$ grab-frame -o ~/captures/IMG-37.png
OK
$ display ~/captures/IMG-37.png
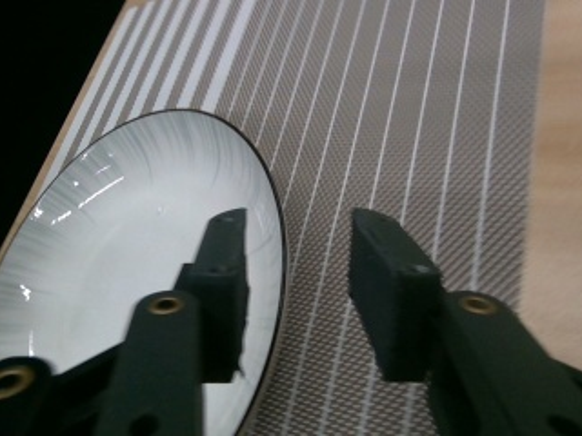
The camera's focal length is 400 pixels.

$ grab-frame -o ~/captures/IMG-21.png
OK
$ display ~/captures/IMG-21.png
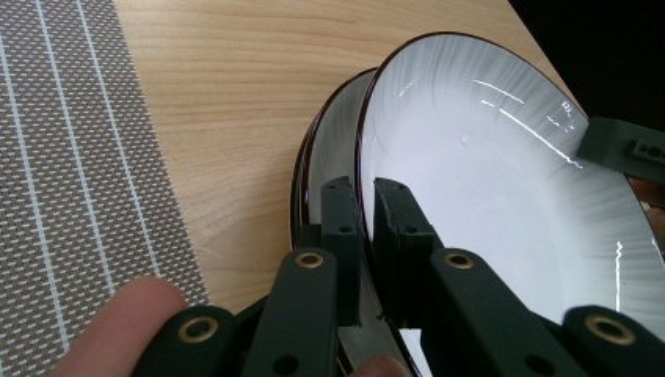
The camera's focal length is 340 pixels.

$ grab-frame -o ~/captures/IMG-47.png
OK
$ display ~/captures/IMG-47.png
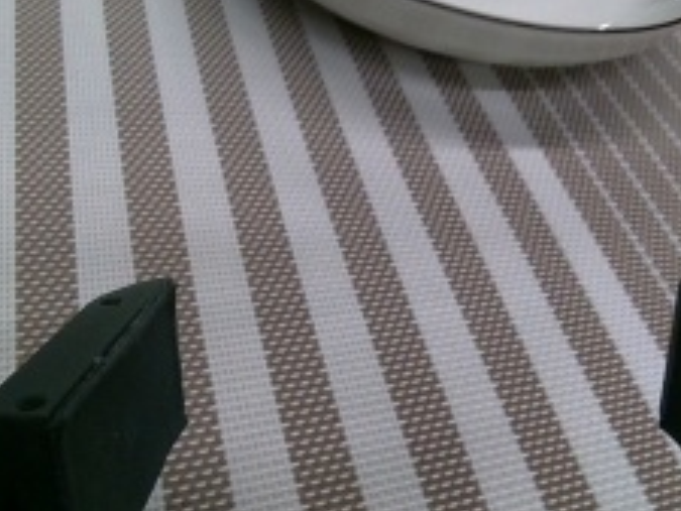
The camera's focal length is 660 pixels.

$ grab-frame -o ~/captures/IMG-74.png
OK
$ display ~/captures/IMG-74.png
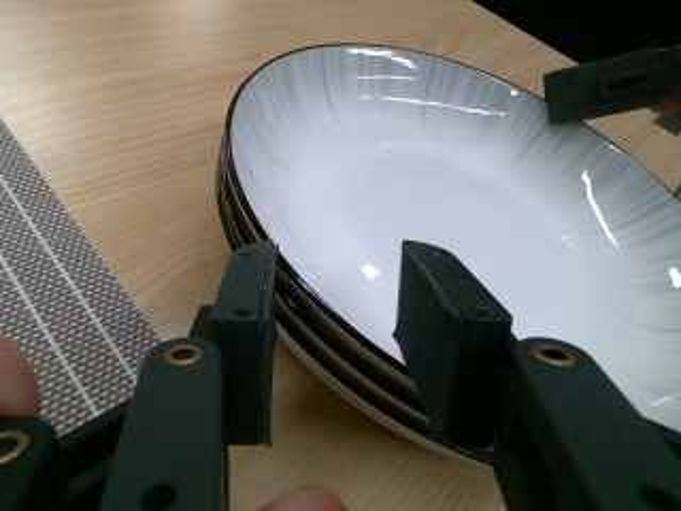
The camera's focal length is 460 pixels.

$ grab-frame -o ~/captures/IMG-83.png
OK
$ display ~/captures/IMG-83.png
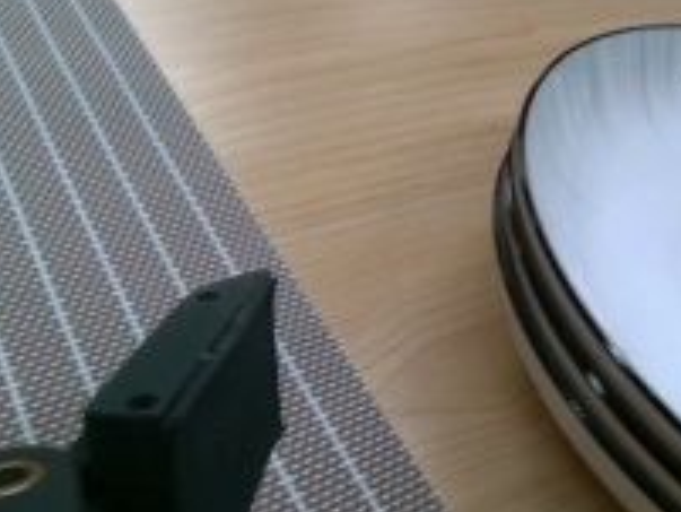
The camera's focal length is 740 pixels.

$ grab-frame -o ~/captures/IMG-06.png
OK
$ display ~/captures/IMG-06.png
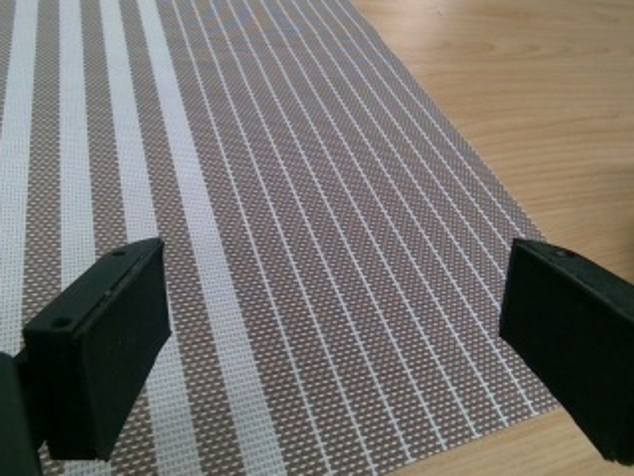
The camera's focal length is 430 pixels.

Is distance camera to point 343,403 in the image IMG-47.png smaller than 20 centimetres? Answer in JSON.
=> {"value": true}
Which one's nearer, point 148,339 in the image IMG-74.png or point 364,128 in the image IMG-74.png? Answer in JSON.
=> {"value": "point 148,339 in the image IMG-74.png"}
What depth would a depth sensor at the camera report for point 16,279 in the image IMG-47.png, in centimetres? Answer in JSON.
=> {"value_cm": 13.1}
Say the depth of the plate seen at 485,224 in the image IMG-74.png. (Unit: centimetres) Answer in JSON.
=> {"value_cm": 20.3}
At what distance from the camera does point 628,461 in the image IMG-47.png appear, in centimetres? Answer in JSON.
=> {"value_cm": 12.9}
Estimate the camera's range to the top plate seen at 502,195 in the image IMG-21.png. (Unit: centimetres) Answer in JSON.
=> {"value_cm": 18.8}
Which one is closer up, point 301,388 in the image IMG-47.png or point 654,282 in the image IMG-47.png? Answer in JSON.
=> {"value": "point 301,388 in the image IMG-47.png"}
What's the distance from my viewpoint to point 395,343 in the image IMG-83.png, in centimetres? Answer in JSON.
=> {"value_cm": 17.2}
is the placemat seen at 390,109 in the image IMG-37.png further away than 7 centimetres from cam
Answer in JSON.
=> {"value": true}
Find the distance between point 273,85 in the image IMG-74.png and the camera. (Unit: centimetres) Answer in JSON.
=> {"value_cm": 16.6}
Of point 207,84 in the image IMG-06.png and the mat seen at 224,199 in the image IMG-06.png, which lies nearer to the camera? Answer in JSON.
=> {"value": "mat seen at 224,199 in the image IMG-06.png"}
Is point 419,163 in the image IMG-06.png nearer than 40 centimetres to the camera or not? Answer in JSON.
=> {"value": true}
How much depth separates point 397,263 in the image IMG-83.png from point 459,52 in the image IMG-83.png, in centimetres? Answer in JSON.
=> {"value_cm": 8.1}
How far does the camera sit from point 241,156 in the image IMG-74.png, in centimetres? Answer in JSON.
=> {"value_cm": 13.6}
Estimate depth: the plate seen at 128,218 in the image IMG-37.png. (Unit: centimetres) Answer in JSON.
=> {"value_cm": 21.8}
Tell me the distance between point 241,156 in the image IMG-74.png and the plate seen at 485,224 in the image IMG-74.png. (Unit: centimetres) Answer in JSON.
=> {"value_cm": 11.4}
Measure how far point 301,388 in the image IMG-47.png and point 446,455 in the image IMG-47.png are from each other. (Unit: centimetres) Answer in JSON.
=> {"value_cm": 3.1}
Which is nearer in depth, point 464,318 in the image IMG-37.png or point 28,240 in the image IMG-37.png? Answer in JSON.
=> {"value": "point 464,318 in the image IMG-37.png"}
